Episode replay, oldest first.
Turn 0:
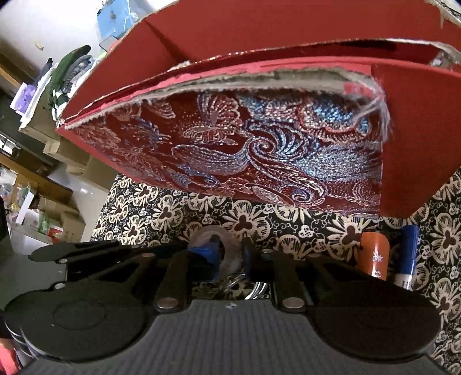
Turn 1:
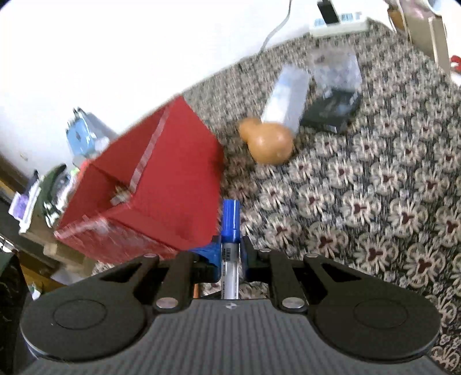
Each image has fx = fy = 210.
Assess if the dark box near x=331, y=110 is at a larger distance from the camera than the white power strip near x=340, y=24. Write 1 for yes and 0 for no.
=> 0
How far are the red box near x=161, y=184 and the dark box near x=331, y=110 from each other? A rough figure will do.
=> 23 cm
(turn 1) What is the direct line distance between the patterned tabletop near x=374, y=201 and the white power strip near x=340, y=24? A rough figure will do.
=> 47 cm
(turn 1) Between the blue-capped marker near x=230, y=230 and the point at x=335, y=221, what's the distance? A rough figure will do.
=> 12 cm
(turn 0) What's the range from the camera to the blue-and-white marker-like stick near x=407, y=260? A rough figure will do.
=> 10 cm
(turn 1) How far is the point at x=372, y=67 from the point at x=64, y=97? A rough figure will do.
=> 117 cm
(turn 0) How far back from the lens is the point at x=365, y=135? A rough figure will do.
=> 6 cm
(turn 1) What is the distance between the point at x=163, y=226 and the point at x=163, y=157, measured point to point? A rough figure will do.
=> 7 cm
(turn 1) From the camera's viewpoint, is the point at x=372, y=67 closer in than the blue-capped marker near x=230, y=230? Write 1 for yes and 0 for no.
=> 0
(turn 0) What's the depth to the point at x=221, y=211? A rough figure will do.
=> 19 cm
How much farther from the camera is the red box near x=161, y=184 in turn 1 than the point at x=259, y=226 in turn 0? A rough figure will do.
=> 4 cm
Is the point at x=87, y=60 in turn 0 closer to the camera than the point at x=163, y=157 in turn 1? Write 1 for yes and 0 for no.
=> 0
